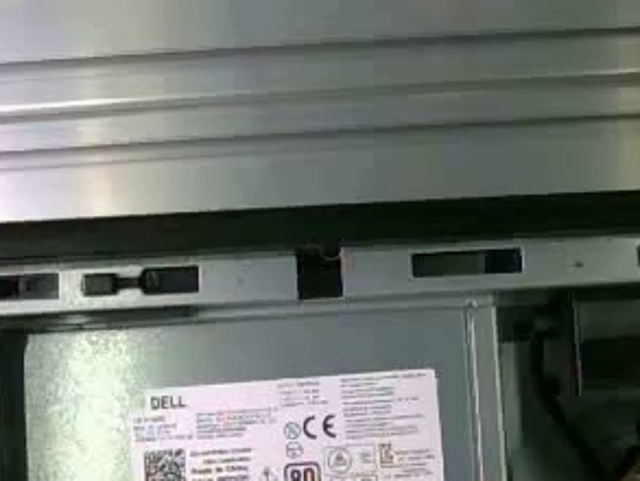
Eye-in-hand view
What's nearer the camera in this picture, the surface at x=145, y=110 or the surface at x=606, y=239? the surface at x=606, y=239
What's nearer the camera in this picture, the surface at x=330, y=318 or the surface at x=134, y=22? the surface at x=330, y=318
What's nearer the camera in this picture, the surface at x=551, y=468 or the surface at x=291, y=217? the surface at x=291, y=217
How far away does the surface at x=479, y=409 sit from the point where this was shot? 21.3 cm
